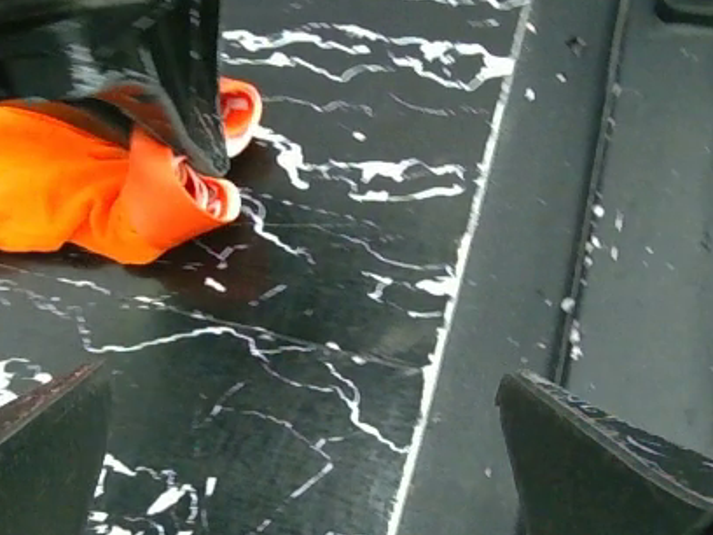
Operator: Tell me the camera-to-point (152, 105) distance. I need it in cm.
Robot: 20.4 centimetres
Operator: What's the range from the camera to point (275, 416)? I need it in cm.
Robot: 23.8 centimetres
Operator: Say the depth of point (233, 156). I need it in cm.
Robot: 29.2 centimetres
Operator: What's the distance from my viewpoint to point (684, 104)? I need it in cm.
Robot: 27.2 centimetres
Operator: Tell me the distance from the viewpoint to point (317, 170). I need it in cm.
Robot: 28.3 centimetres
